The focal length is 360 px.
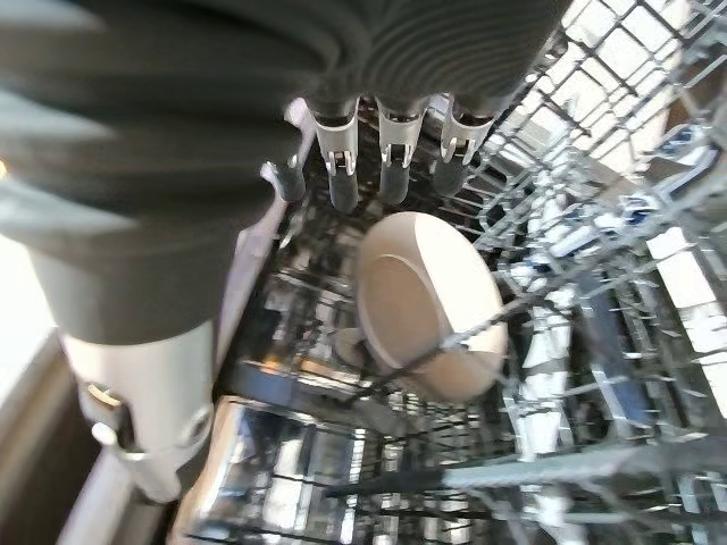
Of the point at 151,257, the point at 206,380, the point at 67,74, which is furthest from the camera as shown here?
the point at 206,380

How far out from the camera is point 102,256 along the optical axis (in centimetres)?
6.4

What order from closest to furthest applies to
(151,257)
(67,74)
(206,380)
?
(67,74) < (151,257) < (206,380)

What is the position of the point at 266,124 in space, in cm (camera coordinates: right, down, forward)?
(-1.4, -2.9, 6.3)

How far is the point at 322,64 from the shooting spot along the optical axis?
6.2 cm

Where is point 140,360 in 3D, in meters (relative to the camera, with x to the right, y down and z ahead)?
(-0.050, 0.017, 0.087)

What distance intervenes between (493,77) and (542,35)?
0.012m

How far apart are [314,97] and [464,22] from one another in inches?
1.85

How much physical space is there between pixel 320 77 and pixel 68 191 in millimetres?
46

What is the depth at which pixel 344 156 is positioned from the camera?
0.150 metres

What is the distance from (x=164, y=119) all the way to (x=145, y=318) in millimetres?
45

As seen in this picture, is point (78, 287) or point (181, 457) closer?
point (78, 287)

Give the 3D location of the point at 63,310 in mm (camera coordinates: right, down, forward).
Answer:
(-59, 4, 74)

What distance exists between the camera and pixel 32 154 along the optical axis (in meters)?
0.051

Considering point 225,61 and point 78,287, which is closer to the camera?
point 225,61

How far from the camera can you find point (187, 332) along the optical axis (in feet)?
0.283

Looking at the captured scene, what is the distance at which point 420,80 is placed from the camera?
80mm

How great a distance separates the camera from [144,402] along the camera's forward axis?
0.096 meters

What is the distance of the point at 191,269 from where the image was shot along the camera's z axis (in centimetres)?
7.4

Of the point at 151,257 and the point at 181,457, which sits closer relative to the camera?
the point at 151,257

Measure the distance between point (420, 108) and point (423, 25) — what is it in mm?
69

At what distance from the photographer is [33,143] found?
0.049 m
